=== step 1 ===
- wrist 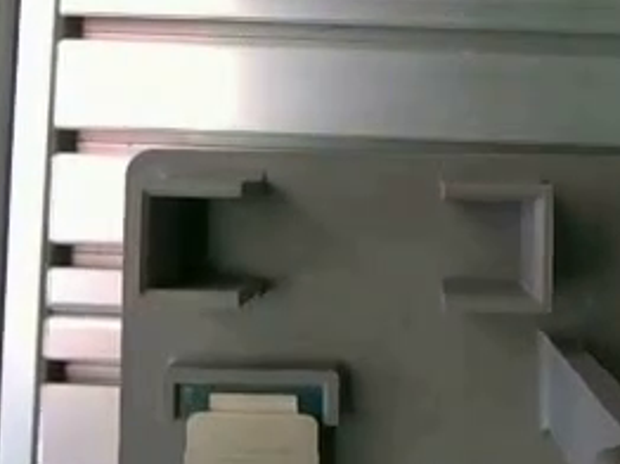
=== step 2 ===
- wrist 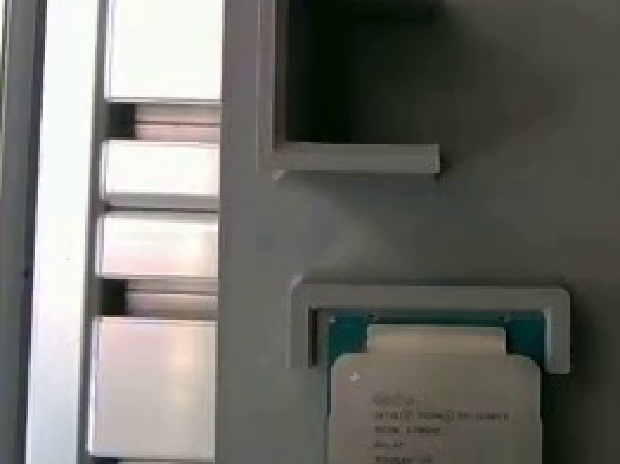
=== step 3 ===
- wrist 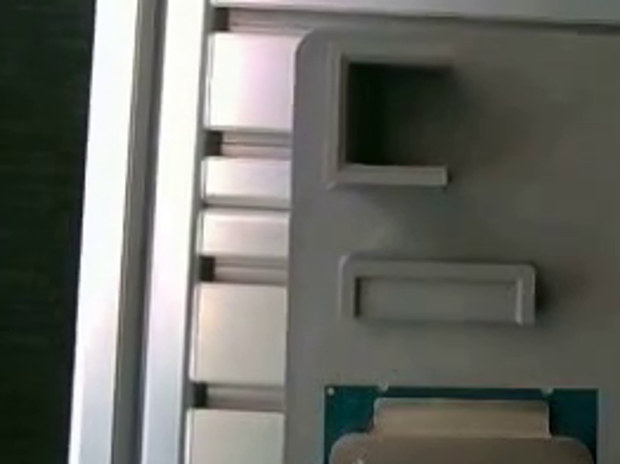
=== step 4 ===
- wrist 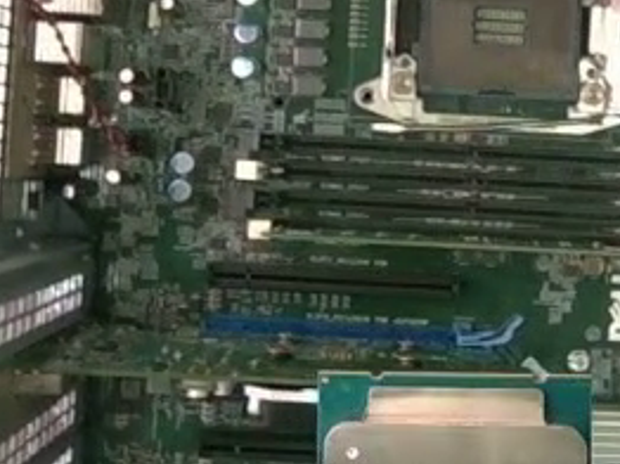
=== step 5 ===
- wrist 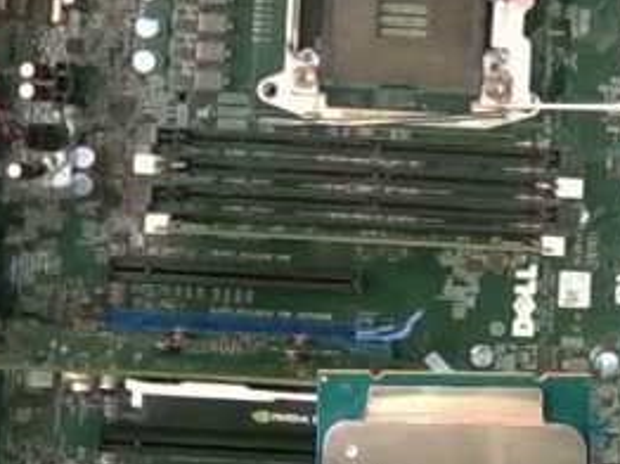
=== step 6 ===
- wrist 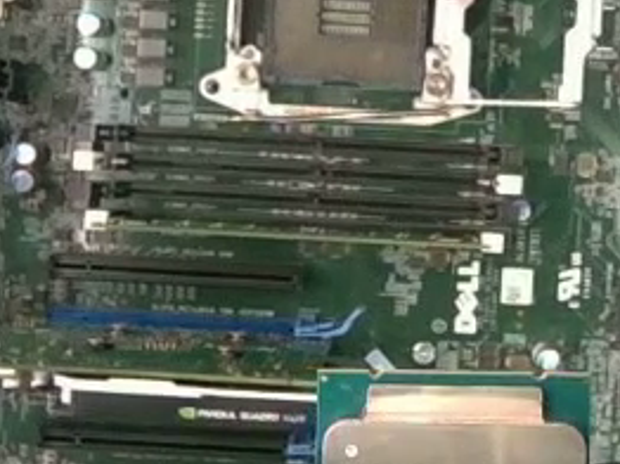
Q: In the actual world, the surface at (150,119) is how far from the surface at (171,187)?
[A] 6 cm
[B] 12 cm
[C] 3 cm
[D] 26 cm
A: [C] 3 cm
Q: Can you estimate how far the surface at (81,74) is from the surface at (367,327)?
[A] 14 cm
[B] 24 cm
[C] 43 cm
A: [A] 14 cm
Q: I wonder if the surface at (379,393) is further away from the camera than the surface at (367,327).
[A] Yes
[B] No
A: [B] No
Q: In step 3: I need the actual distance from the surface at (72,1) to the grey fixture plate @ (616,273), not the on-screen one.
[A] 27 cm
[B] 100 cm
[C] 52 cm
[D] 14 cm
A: [B] 100 cm
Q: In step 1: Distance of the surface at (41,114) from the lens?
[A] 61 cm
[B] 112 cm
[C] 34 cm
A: [C] 34 cm
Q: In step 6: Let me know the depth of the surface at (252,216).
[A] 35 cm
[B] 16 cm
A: [A] 35 cm
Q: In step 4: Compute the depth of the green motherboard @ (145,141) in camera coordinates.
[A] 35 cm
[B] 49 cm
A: [A] 35 cm
